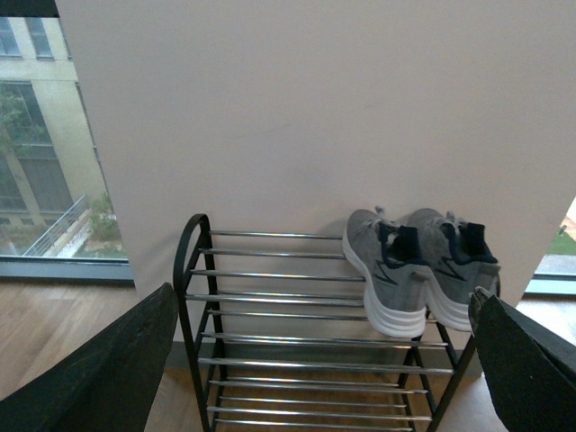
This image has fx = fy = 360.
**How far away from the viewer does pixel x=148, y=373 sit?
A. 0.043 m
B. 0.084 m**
B. 0.084 m

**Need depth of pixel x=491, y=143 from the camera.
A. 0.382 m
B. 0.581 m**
B. 0.581 m

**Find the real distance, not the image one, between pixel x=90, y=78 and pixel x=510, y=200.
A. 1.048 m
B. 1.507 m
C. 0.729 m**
C. 0.729 m

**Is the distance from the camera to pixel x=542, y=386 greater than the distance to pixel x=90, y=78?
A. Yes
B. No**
B. No

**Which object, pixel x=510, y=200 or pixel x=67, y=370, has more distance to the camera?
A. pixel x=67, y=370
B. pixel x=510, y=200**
B. pixel x=510, y=200

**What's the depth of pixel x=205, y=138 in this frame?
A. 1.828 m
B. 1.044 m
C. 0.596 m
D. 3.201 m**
C. 0.596 m

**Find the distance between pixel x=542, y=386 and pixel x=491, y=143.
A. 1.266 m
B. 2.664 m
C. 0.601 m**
C. 0.601 m

